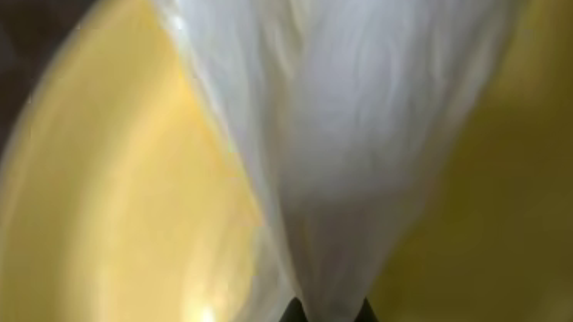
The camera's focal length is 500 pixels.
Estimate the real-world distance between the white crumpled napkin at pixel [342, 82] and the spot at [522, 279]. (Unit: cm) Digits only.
5.7

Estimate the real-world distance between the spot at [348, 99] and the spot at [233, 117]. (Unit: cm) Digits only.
2.5

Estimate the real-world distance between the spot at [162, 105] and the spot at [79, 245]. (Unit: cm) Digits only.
3.7

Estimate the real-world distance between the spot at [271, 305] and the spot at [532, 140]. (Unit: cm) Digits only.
6.6

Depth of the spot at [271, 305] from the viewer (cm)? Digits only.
11.1

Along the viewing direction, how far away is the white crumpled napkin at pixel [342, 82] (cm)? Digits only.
10.5

